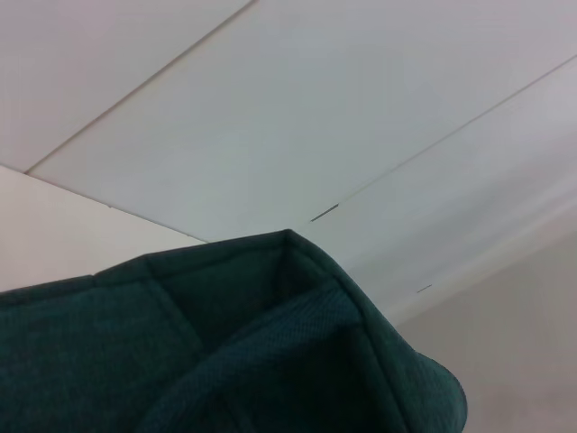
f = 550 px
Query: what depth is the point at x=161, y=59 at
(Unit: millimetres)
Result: Somewhere near 380 mm.
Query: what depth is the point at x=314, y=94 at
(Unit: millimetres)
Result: Somewhere near 487 mm.
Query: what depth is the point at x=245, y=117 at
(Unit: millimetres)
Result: Somewhere near 474 mm.
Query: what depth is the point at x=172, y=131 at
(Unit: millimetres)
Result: Somewhere near 451 mm.
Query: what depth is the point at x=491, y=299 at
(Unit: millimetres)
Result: Somewhere near 1676 mm.
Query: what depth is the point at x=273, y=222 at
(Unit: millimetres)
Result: Somewhere near 685 mm.
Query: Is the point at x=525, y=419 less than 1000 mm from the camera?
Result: No
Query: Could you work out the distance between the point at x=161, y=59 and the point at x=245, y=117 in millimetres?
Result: I get 110 mm.
